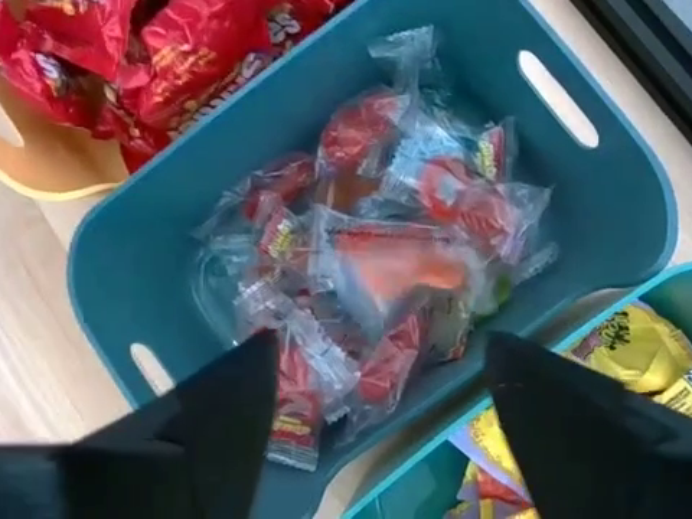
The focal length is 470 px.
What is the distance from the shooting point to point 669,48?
226mm

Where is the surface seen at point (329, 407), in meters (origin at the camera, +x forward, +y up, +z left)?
(0.195, -0.062, 0.007)

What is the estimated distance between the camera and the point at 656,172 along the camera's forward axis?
6.34 inches

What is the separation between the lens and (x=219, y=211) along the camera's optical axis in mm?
223

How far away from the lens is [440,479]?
0.23m

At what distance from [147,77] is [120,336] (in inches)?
4.14

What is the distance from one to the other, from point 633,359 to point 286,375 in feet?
0.48

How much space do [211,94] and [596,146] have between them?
15.7 cm

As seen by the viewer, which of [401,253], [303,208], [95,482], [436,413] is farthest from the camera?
[303,208]

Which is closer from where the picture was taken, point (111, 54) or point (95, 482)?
point (95, 482)

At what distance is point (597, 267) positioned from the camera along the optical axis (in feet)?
0.61

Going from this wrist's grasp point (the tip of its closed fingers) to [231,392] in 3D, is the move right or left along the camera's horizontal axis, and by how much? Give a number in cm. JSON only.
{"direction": "left", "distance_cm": 2.7}

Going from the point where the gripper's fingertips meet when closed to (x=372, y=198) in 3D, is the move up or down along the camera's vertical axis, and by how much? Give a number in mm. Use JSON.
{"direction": "up", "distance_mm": 46}

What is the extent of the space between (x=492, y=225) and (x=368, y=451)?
10.7 centimetres

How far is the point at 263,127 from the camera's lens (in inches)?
7.65

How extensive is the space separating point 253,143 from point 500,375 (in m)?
0.14

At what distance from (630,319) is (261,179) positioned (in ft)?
0.59

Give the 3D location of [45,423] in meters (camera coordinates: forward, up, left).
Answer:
(0.256, -0.092, 0.169)

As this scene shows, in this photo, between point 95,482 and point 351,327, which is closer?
point 95,482

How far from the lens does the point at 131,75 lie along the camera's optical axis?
187 millimetres

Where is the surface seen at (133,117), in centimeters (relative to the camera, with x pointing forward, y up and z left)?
(20.7, 6.3, 9.5)

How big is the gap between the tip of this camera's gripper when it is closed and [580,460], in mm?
48

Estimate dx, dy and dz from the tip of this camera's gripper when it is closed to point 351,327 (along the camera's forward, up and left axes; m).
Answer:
(0.095, -0.010, 0.007)

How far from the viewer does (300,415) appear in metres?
0.19

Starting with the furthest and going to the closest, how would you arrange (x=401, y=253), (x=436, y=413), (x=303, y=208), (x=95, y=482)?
(x=303, y=208)
(x=401, y=253)
(x=436, y=413)
(x=95, y=482)

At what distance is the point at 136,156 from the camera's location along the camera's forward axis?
0.22 m

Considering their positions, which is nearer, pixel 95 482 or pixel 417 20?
pixel 95 482
